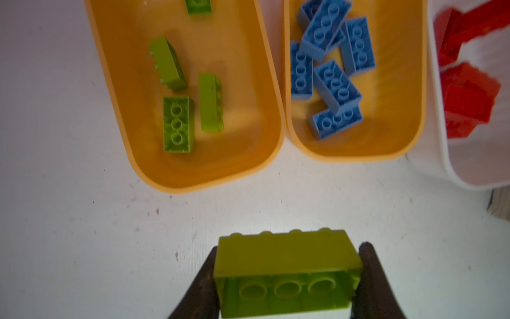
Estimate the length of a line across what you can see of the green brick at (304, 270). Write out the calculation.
Physical size ≈ 6.0 cm
Edges: (214, 277), (362, 267)
Size in the image = sqrt((362 - 214)^2 + (277 - 267)^2) = 148 px
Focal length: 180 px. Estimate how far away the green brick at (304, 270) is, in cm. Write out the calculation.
Depth = focal length * physical size / size in the image = 180 * 6.0 / 148 = 7.3 cm
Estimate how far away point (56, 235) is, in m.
0.23
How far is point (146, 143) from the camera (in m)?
0.20
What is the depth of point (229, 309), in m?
0.08
